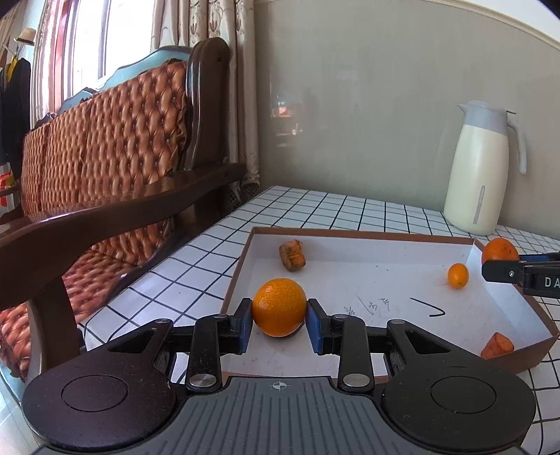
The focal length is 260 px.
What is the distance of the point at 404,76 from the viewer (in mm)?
471

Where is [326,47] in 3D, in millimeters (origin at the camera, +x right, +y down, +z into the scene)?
(113, -475, 506)

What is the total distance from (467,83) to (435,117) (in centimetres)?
13.3

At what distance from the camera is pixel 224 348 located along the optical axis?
3.88 inches

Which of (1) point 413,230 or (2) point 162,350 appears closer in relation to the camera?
(2) point 162,350

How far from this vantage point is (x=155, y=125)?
529 millimetres

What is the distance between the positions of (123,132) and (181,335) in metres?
0.705

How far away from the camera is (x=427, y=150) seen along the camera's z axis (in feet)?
1.720

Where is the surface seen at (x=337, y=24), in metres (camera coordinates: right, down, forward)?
(0.141, -0.531, 0.465)

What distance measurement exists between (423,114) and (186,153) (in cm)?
55.4

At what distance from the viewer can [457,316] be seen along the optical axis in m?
0.238

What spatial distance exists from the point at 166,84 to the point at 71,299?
1.783 ft

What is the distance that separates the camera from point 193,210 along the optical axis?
535 mm

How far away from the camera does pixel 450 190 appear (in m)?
0.456

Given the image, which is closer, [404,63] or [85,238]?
[85,238]

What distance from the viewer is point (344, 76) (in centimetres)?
52.5

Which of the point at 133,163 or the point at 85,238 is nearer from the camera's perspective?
the point at 85,238

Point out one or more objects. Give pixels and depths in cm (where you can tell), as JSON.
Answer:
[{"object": "padded wooden bench", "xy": [104, 147], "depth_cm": 61.3}, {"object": "small kumquat", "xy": [457, 275], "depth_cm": 27.2}, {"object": "orange wedge", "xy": [496, 345]}, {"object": "tray", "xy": [413, 237], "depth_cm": 32.1}]
